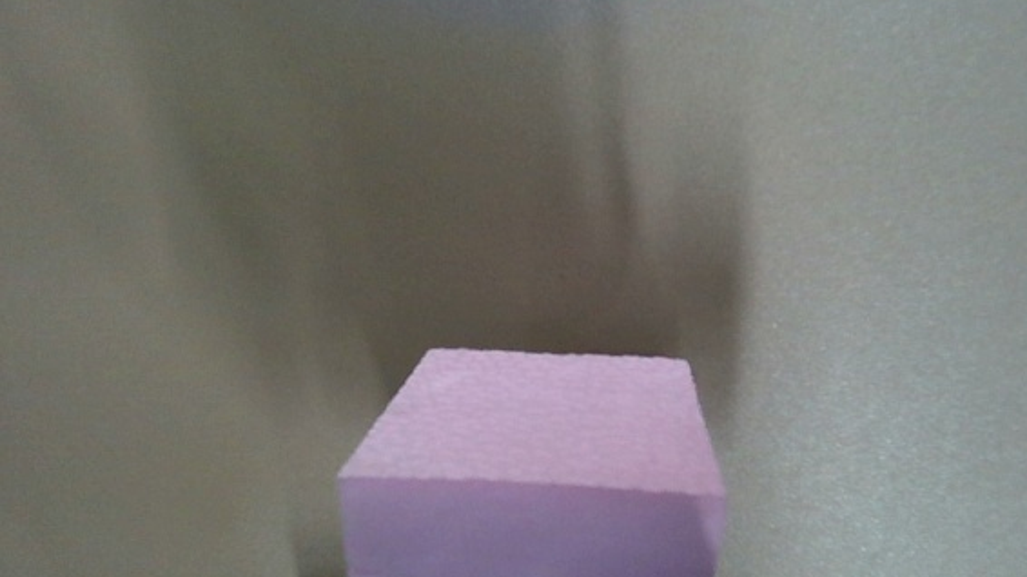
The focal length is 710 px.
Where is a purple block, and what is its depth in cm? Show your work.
Position in the image: (534, 501)
Endpoints: (347, 557), (715, 557)
Apparent span = 715 − 347 = 368 px
Real span ≈ 5.6 cm
Depth = focal length × real span ÷ apparent span = 710 × 5.6 ÷ 368 = 10.8 cm
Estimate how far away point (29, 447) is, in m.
0.207
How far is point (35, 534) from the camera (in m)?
0.215
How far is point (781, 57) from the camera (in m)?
0.153
